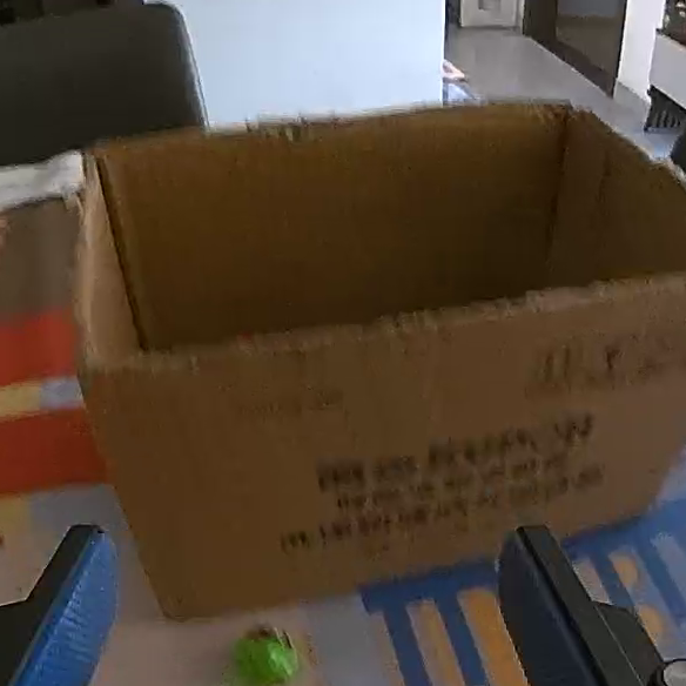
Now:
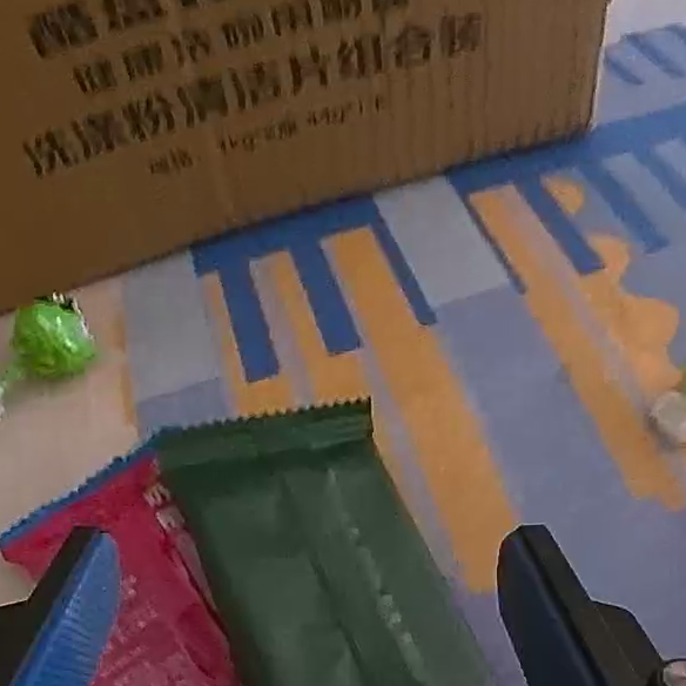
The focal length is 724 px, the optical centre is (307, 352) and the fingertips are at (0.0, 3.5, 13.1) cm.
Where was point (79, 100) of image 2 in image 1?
[332, 513]
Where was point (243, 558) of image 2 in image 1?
out of view
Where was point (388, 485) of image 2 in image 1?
out of view
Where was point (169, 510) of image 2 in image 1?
out of view
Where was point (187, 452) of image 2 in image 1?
out of view
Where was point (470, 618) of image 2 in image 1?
out of view
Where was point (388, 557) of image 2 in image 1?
out of view
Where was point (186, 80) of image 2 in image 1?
[408, 507]
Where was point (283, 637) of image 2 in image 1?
out of view
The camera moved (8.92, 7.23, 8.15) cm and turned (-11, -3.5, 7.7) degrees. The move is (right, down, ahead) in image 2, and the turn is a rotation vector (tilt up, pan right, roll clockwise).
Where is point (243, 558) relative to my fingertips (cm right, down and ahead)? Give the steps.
Same point in image 1: out of view, so can't triangulate
Depth by eye ≈ 14.2 cm
Right of the camera ≈ -1.3 cm
Down from the camera ≈ 4.2 cm
From the fingertips = (right, down, depth) - fingertips = (-1.3, 4.2, 14.2) - (0.0, 3.5, 13.1) = (-1.3, 0.7, 1.1) cm
Between the fingers? maybe
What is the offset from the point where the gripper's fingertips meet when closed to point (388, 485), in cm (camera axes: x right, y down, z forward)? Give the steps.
Same point in image 1: out of view, so can't triangulate
Depth by eye ≈ 16.2 cm
Right of the camera = (x - centre x) · depth / focal length = (388 - 307) · 16.2 / 724 = 1.8 cm
Down from the camera = (y - centre y) · depth / focal length = (485 - 352) · 16.2 / 724 = 3.0 cm
From the fingertips = (right, down, depth) - fingertips = (1.8, 3.0, 16.2) - (0.0, 3.5, 13.1) = (1.8, -0.5, 3.1) cm
Between the fingers? no
